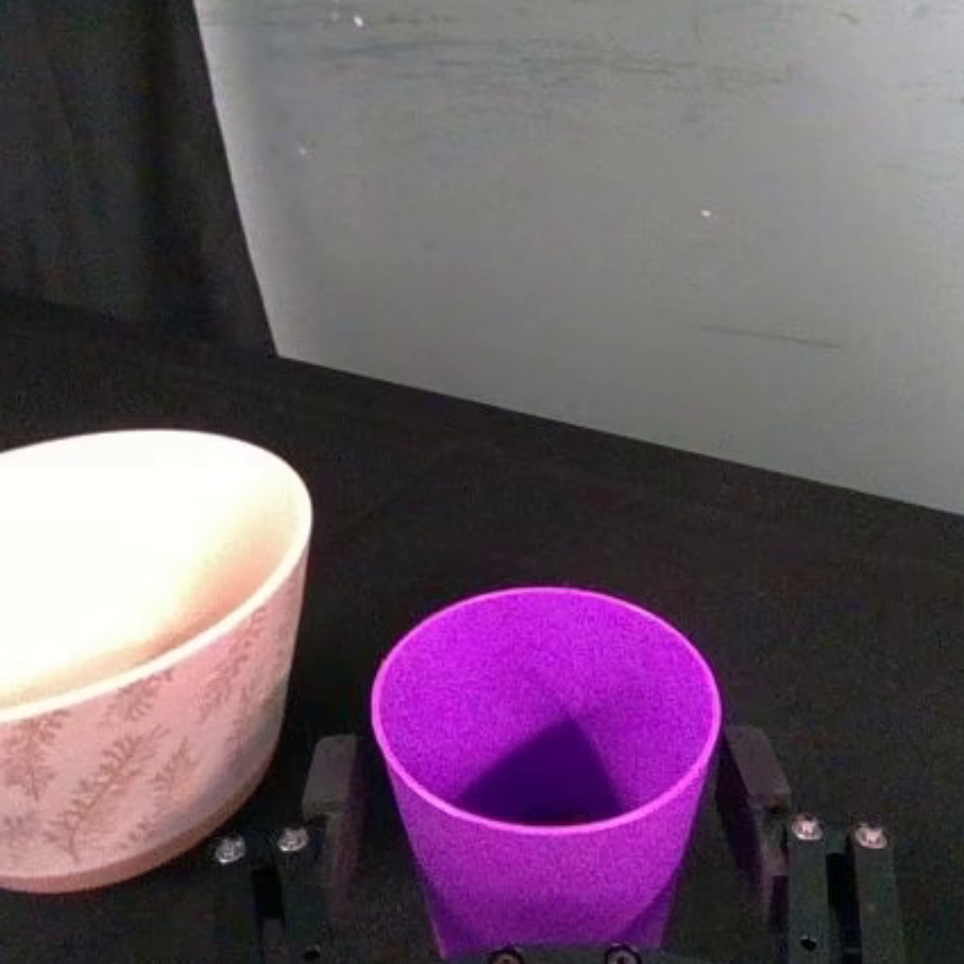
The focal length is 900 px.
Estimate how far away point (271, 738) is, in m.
0.246
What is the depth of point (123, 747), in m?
0.193
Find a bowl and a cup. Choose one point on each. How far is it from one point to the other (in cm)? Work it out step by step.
Bowl: at (35, 647), depth ≈ 28.5 cm
Cup: at (550, 720), depth ≈ 16.7 cm
Offset in the image plane ≈ 15.7 cm
Depth offset = 28.5 − 16.7 = 11.8 cm
Straight-line distance = √(offset in the image plane² + depth offset²) = √(15.7² + 11.8²) = 19.6 cm
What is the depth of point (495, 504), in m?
0.389
